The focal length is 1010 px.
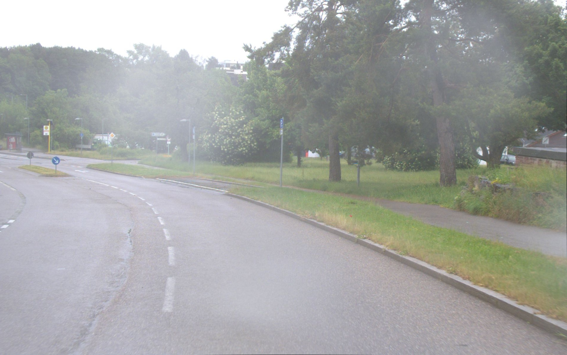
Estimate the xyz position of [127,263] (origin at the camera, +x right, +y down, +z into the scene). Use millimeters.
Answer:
(-2330, 1343, 15301)

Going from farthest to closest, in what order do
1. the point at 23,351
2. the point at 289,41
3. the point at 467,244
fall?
the point at 289,41, the point at 467,244, the point at 23,351

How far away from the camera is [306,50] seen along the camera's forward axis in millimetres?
49812

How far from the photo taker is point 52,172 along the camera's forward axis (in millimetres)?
72721

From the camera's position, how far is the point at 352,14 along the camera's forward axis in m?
49.8

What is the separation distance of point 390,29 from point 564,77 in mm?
8820

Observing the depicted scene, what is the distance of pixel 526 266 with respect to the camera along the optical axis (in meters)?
12.7

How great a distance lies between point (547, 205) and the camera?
868 inches

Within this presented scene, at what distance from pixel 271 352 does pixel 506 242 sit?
10.4 m

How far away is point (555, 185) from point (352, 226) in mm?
5002

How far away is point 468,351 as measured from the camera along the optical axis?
26.8 feet

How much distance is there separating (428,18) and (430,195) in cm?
827

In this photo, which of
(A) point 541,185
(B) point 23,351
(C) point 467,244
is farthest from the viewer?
(A) point 541,185

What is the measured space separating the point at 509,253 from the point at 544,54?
110 feet

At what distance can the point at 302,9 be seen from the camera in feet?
169

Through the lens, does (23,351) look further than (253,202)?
No

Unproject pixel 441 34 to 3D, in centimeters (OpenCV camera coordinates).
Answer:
(572, -496, 3619)

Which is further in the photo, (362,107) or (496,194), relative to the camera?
(362,107)

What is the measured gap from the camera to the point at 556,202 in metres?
21.8

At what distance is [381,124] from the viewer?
1710 inches

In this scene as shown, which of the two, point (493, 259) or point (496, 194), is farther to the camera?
point (496, 194)

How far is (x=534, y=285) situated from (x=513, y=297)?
0.49 meters

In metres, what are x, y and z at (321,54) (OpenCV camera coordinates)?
(1.95, -5.74, 49.03)
